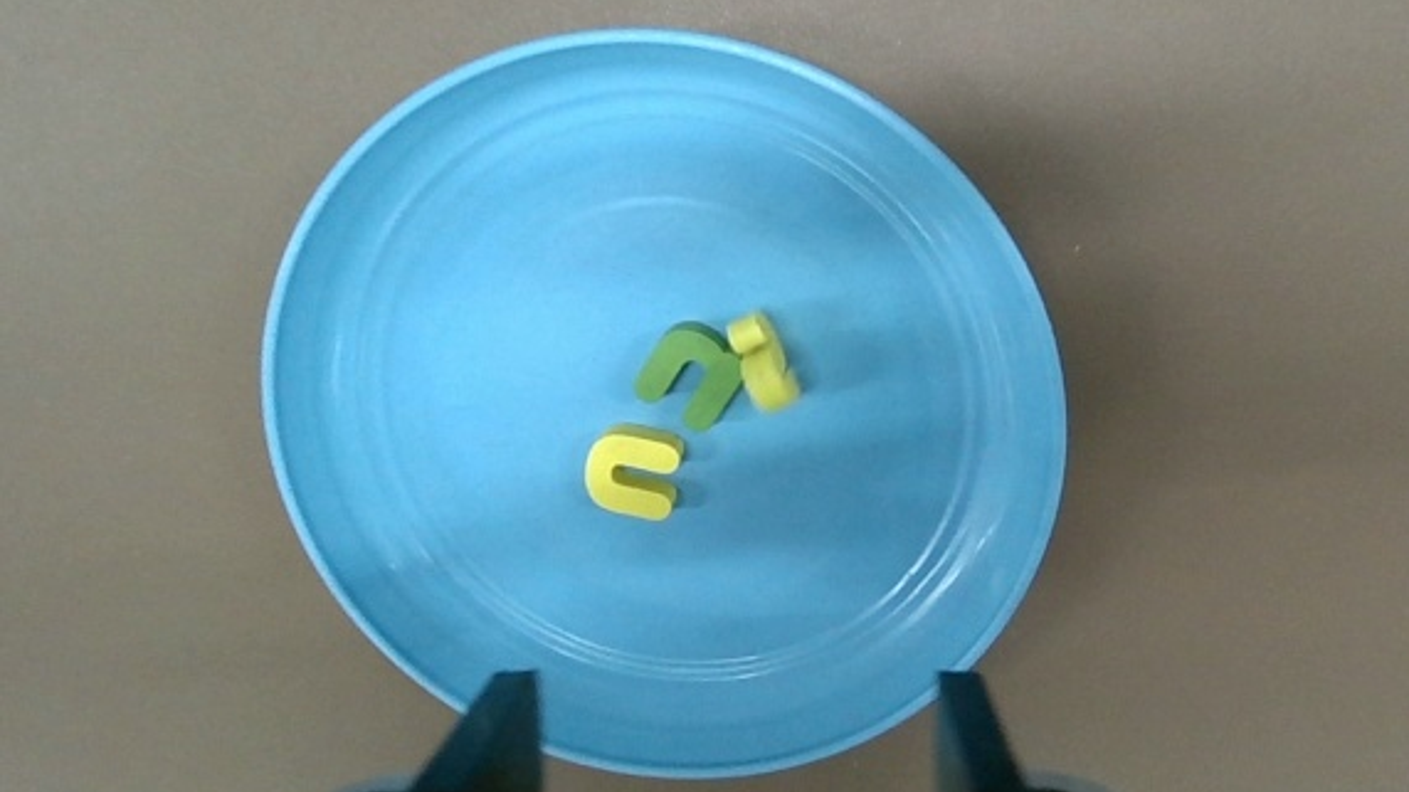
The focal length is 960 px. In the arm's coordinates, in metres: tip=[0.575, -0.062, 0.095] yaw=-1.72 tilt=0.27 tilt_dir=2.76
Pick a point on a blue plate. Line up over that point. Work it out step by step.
Blue plate: pixel (371, 215)
Going straight down, the gripper lands at: (780, 466)
Offset right in the picture ≈ -0.095 m
Offset up in the picture ≈ 0.070 m
Picture right, in the arm's axes = (cos(yaw), sin(yaw)) = (cos(-1.72), sin(-1.72)) = (-0.149, -0.989)
Picture up, in the arm's axes = (-sin(yaw), cos(yaw)) = (0.989, -0.149)
Move = offset right × picture right + offset up × picture up = -0.095 × (-0.149, -0.989) + 0.070 × (0.989, -0.149) = (0.083, 0.084) m
New position = tip + move = (0.575, -0.062) + (0.083, 0.084) = (0.658, 0.022) m
Length of the move = √(0.083² + 0.084²) = 0.118 m
Lined up already (within 0.02 m)? 0.118 ≥ 0.02, so no
